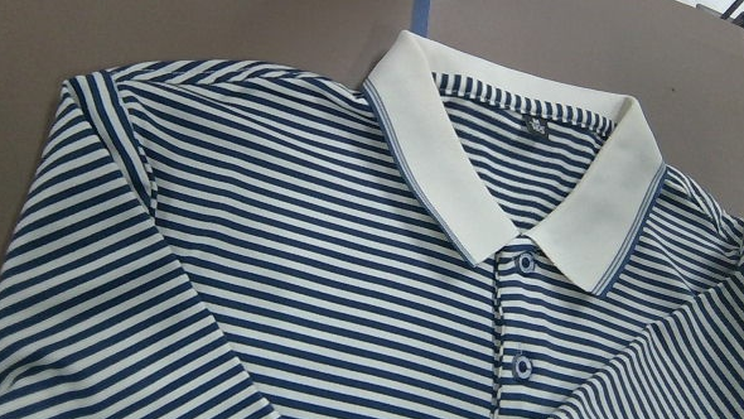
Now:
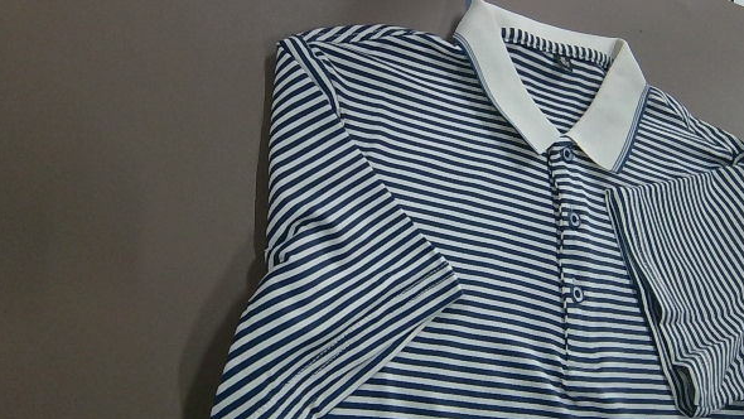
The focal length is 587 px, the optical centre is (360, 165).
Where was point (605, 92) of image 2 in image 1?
[598, 172]
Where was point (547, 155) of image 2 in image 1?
[495, 263]
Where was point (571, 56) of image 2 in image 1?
[550, 118]
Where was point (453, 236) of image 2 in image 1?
[314, 388]
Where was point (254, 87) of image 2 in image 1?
[23, 143]
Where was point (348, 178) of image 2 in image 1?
[138, 295]
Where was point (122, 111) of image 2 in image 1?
out of view
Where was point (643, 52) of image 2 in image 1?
[671, 118]
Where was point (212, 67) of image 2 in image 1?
out of view
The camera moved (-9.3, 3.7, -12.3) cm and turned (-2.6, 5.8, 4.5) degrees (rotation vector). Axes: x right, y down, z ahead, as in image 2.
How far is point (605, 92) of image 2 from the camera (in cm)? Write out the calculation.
In image 1: (598, 172)
Lens distortion: small
Without the rotation = (598, 172) rotated by (2.6, -5.8, -4.5) degrees = (530, 130)
Disparity in x = 530 − 605 = -75 px
Pixels from centre = 530 − 360 = 170 px
Depth = (focal length × move right − pixels from centre × move ahead) ÷ disparity = (587 × (-9.3) − 170 × (-12.3)) ÷ (-75) = (-5459.1 − (-2091)) ÷ (-75) = -3368.1 ÷ (-75) = 44.9 cm
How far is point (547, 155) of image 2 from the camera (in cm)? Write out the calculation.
In image 1: (495, 263)
Lens distortion: small
Without the rotation = (495, 263) rotated by (2.6, -5.8, -4.5) degrees = (439, 226)
Disparity in x = 439 − 547 = -108 px
Pixels from centre = 439 − 360 = 79 px
Depth = (focal length × move right − pixels from centre × move ahead) ÷ disparity = (587 × (-9.3) − 79 × (-12.3)) ÷ (-108) = (-5459.1 − (-971.7)) ÷ (-108) = -4487.4 ÷ (-108) = 41.5 cm
